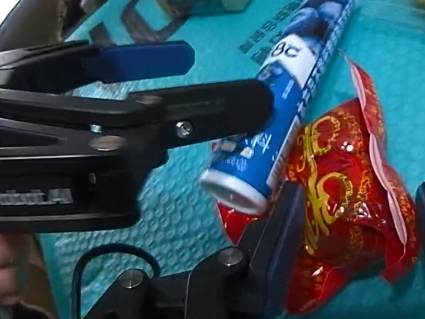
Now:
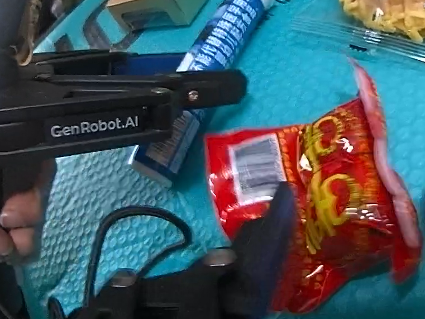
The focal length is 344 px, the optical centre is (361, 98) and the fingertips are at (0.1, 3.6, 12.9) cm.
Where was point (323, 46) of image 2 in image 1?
[395, 32]
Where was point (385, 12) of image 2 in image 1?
out of view
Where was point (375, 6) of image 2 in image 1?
out of view
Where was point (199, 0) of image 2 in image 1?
out of view
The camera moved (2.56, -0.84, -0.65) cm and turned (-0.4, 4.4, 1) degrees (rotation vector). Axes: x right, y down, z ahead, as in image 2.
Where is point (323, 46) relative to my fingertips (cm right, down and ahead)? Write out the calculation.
Match in image 1: (395, 32)
Lens distortion: small
With the camera's turn undone = (395, 32) rotated by (0.4, -4.4, -1) degrees = (367, 29)
Parallax in x = 367 - 323 = 44 px
Pixels from centre = 367 - 361 = 6 px
Depth = (focal length * move right - pixels from centre * move ahead) / parallax = (344 * 2.56 - 6 * (-0.65)) / 44 = (880.64 - (-3.9)) / 44 = 884.54 / 44 = 20.1 cm
Right of the camera = (x - centre x) * depth / focal length = (323 - 361) * 20.1 / 344 = -2.2 cm
Down from the camera = (y - centre y) * depth / focal length = (46 - 98) * 20.1 / 344 = -3.0 cm
From the fingertips = (right, down, depth) - fingertips = (-2.2, -3.0, 20.1) - (0.1, 3.6, 12.9) = (-2.3, -6.6, 7.2) cm
Is that point where the fingertips would close? no
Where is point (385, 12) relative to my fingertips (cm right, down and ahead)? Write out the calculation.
Match in image 1: out of view, so can't triangulate
Depth: about 17.8 cm
Right of the camera: about 1.3 cm
Down from the camera: about -4.6 cm
From the fingertips = (right, down, depth) - fingertips = (1.3, -4.6, 17.8) - (0.1, 3.6, 12.9) = (1.2, -8.2, 4.9) cm
Is that point where the fingertips would close? no
